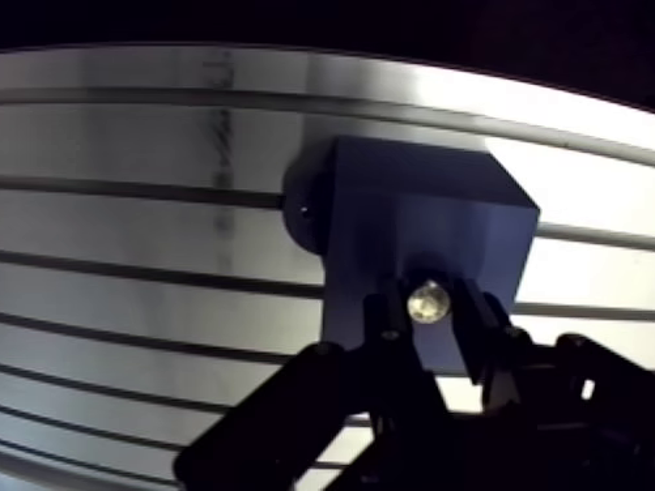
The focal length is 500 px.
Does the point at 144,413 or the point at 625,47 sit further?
the point at 625,47

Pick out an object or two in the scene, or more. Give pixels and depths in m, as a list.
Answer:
- blue block [424,216]: 0.172 m

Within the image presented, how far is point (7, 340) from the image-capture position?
298 millimetres

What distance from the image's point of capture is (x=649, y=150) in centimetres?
23.1

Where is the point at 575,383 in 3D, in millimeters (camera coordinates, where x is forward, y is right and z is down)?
(123, 69, 38)

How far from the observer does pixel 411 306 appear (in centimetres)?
17.7

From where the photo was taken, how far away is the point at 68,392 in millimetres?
317

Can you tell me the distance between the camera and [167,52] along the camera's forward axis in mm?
213

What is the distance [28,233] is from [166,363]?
118 millimetres

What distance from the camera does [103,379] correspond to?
12.13 inches

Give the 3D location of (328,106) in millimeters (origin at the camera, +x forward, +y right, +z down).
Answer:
(229, 0, -65)

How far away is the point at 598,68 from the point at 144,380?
36.15 inches

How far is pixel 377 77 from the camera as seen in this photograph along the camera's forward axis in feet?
0.71

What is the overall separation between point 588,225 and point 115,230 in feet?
0.84

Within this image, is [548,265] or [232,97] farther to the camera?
[548,265]

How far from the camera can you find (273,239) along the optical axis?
256 mm

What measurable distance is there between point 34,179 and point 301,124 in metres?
0.16
